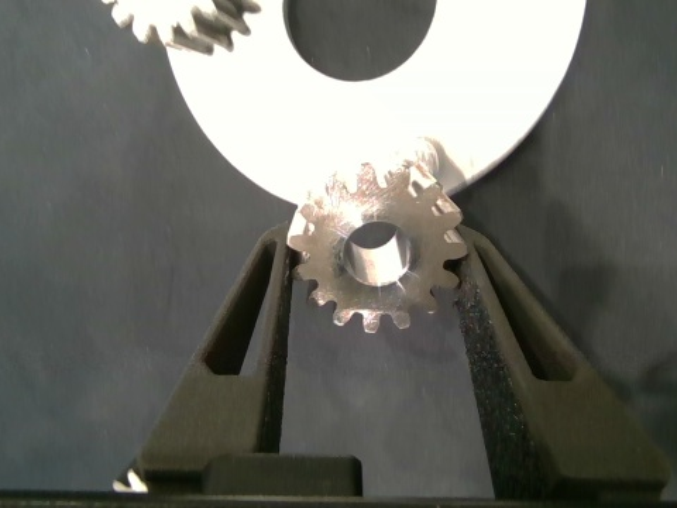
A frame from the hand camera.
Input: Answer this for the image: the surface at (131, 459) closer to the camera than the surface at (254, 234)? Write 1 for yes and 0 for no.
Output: 0
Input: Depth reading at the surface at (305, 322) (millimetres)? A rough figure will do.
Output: 189 millimeters.
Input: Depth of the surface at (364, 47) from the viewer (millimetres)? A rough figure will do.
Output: 157 millimeters.
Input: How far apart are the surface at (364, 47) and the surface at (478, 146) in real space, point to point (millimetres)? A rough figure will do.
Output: 52 millimeters.
